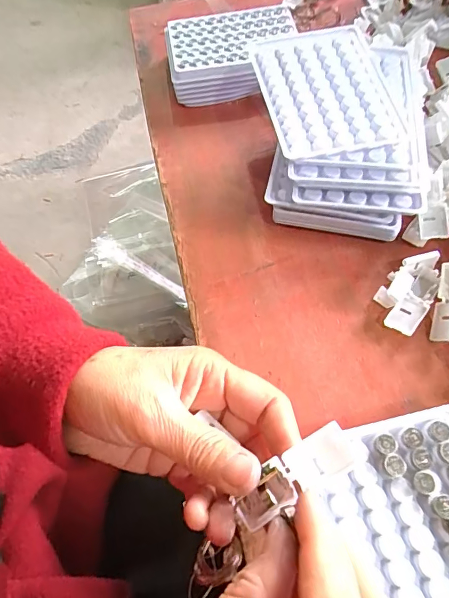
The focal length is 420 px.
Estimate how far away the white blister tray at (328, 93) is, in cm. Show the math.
Endpoints: (311, 32), (349, 151)
True span ≈ 9.5 cm
Apparent span = √((349 - 311)² + (151 - 32)²) = 125 px
Distance = focal length · true span / apparent span = 420 · 9.5 / 125 = 31.9 cm
